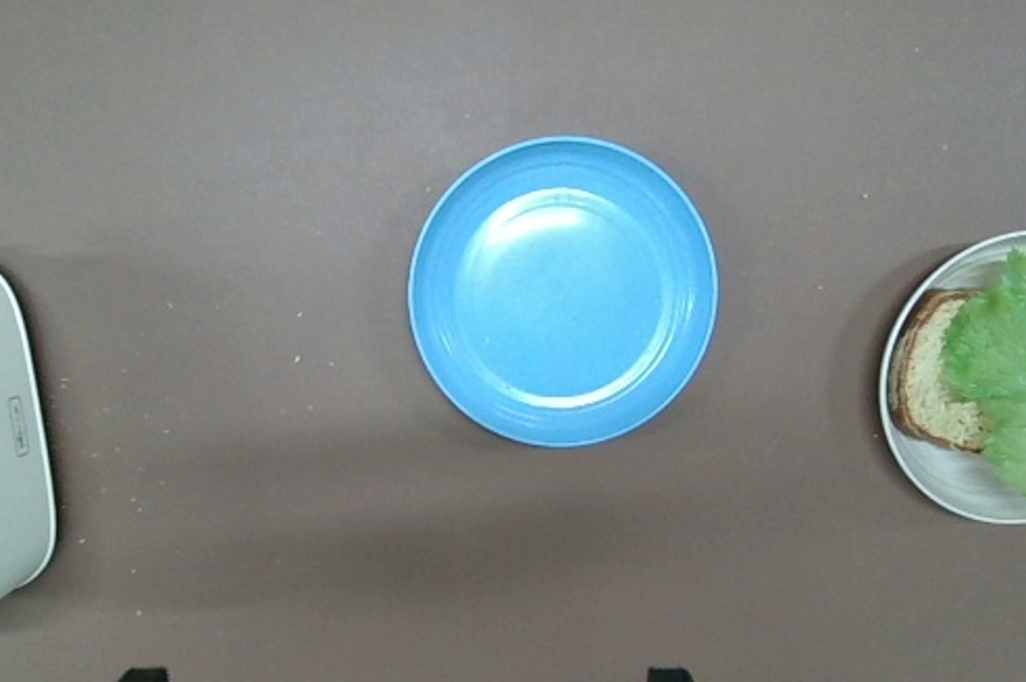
> For a 10 inches opening, is the blue plate narrow enough?
yes
> depth of the slice
Reply in plain English.
In this image, the depth of the slice is roughly 21.1 inches.
> What distance is the blue plate from the camera at? Reply in plain English.
The blue plate has a depth from the camera of 21.1 inches.
